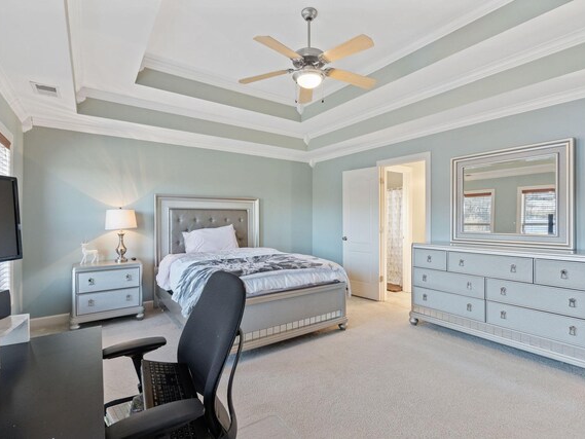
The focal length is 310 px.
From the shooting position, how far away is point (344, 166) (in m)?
5.50

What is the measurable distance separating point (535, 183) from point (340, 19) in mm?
2559

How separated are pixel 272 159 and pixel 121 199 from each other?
250 cm

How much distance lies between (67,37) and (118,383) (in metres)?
2.55

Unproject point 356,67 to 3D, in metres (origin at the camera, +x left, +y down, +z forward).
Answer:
(-0.73, -1.73, 3.55)

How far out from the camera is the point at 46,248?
3898 mm

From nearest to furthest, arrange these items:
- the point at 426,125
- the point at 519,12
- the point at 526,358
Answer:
the point at 519,12, the point at 526,358, the point at 426,125

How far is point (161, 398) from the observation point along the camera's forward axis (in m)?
1.40

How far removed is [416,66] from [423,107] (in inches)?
27.9

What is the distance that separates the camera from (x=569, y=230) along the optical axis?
9.63ft

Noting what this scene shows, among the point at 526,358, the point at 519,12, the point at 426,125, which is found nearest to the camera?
the point at 519,12

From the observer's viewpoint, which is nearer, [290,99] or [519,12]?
[519,12]

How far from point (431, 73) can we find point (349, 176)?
2351mm

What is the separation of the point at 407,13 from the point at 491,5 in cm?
63

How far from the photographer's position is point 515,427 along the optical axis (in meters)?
1.98

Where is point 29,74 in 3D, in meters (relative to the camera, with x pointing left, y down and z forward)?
(2.18, -1.20, 2.69)

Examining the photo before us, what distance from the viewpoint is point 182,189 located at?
478 cm

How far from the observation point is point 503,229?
3448 mm

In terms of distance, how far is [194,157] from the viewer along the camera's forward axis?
4890 millimetres

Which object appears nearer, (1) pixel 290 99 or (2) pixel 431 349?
(2) pixel 431 349

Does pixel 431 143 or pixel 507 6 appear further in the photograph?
pixel 431 143

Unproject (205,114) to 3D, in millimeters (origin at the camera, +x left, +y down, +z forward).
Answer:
(1210, -1459, 4420)

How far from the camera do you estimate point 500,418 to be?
6.79 ft
